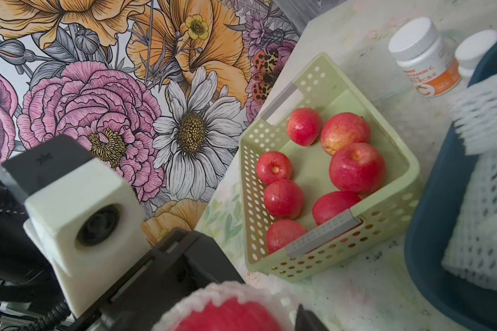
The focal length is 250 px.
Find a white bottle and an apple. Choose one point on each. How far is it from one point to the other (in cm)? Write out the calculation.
White bottle: pixel (421, 52), depth ≈ 27.3 cm
Apple: pixel (358, 163), depth ≈ 28.8 cm
Gap in the image plane ≈ 12.7 cm
Depth gap = 28.8 - 27.3 = 1.5 cm
Straight-line distance = √(gap in the image plane² + depth gap²) = √(12.7² + 1.5²) = 12.8 cm
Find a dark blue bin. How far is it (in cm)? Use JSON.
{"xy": [483, 309], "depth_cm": 18.8}
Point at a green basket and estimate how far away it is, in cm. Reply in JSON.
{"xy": [321, 89], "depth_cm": 44.1}
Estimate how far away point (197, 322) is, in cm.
8.4
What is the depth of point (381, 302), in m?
0.253
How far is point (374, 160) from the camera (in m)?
0.283
